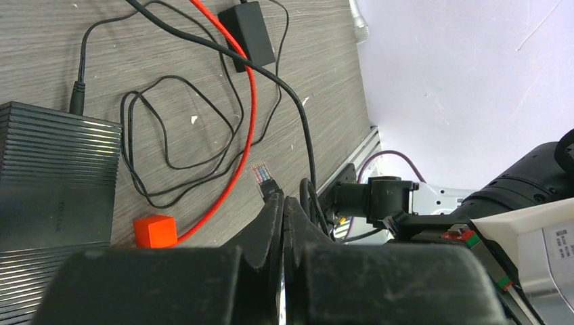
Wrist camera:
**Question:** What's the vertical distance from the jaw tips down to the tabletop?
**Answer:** 16.9 cm

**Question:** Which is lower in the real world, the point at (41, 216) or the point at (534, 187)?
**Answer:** the point at (41, 216)

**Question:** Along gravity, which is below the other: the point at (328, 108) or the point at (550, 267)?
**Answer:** the point at (328, 108)

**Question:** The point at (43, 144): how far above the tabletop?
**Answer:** 2.7 cm

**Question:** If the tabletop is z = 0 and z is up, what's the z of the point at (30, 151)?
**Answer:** 2.6 cm

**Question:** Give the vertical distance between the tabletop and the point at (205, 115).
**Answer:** 0.0 cm

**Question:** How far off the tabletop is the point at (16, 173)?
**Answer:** 2.6 cm

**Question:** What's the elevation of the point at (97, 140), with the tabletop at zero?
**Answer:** 2.7 cm

